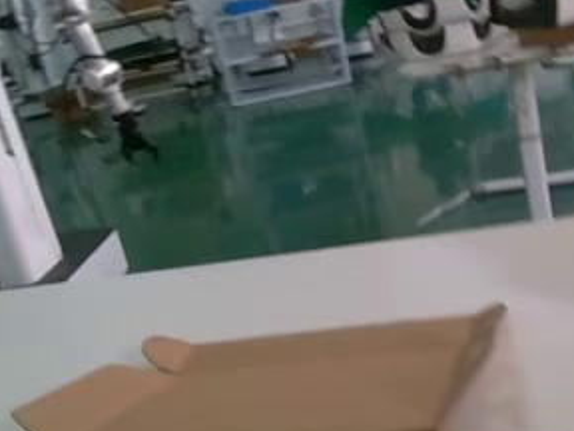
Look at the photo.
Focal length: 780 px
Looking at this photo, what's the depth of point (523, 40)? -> approx. 69.8 in
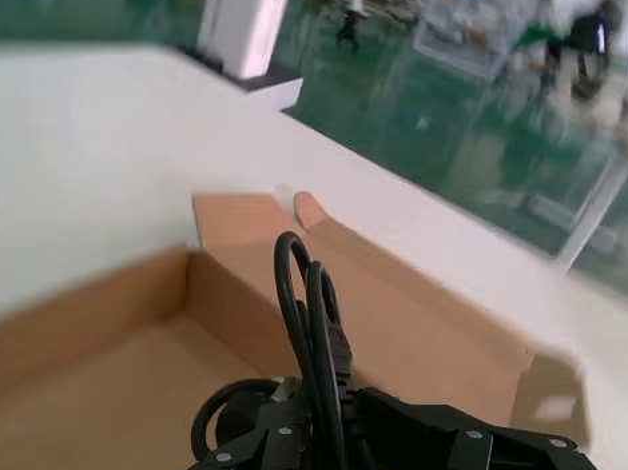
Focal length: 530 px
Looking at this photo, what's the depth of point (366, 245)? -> approx. 21.0 in
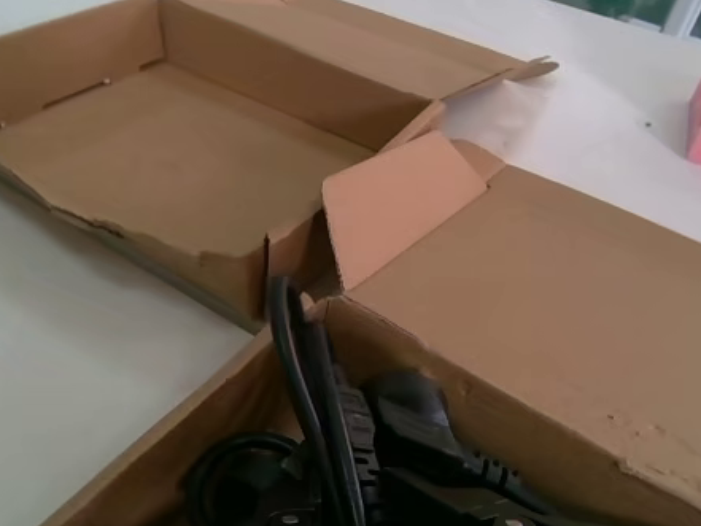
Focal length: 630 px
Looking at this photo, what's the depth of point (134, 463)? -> approx. 7.6 in
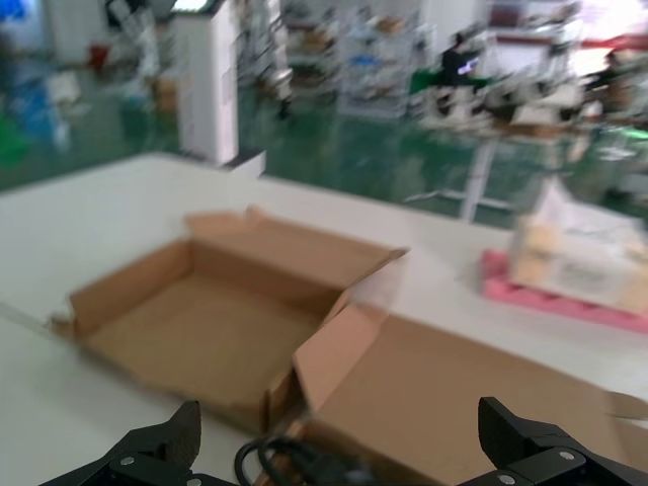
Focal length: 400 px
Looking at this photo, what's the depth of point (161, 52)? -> approx. 210.5 in
